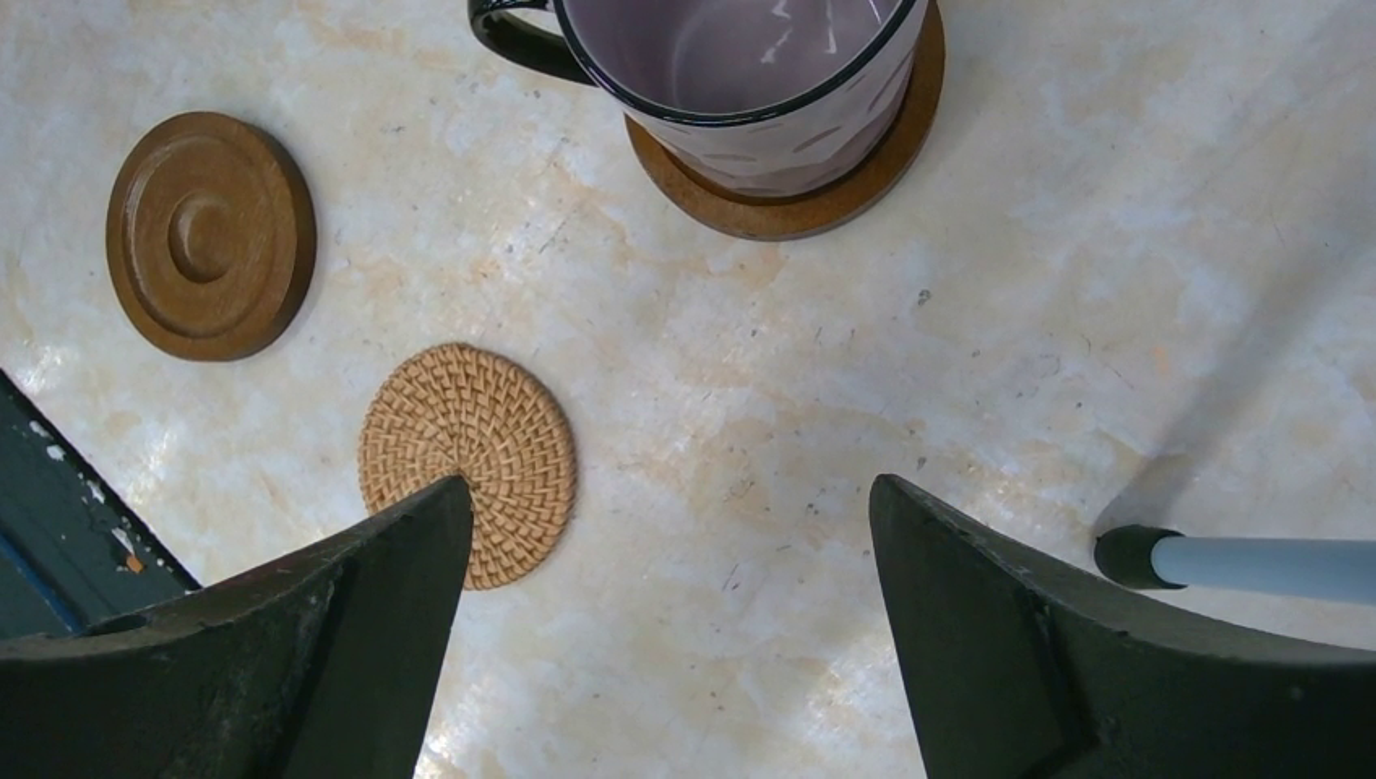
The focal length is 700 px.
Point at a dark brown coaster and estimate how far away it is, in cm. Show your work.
Pixel: (213, 218)
Edge pixels: (210, 114), (210, 359)
Size in pixels = 359 − 114 = 245 px
True size ≈ 10.7 cm
Depth = focal length × true size ÷ size in pixels = 700 × 10.7 ÷ 245 = 30.6 cm
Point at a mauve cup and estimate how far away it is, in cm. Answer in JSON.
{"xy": [761, 81], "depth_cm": 24.1}
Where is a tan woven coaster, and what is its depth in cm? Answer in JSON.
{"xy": [466, 414], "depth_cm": 28.1}
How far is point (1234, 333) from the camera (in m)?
0.214
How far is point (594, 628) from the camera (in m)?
0.276
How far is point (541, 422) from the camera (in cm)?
27.3
